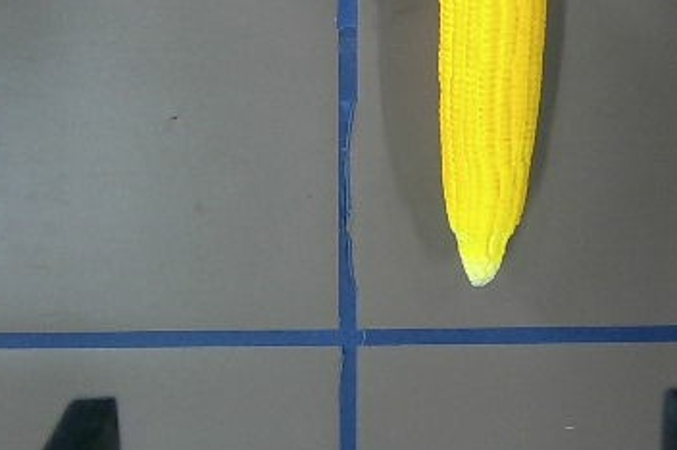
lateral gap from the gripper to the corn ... 0.069 m to the right.
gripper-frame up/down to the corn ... 0.027 m up.
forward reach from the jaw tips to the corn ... 0.267 m.
